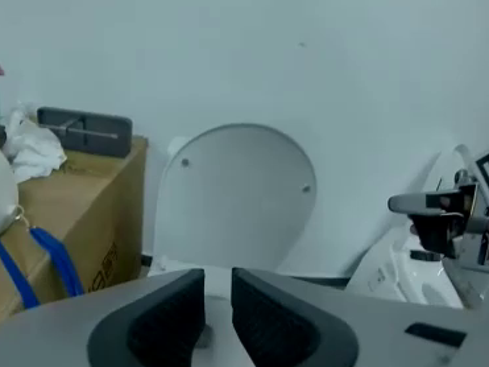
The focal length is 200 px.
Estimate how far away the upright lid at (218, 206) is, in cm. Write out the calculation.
Actual size ≈ 37.2 cm
Edge pixels: (157, 198), (309, 220)
Apparent size = √((309 − 157)² + (220 − 198)²) = 154 px
Depth = focal length × actual size / apparent size = 200 × 37.2 / 154 = 48.3 cm
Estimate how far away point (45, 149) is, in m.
0.38
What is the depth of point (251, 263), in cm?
52.7
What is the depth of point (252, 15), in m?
0.47
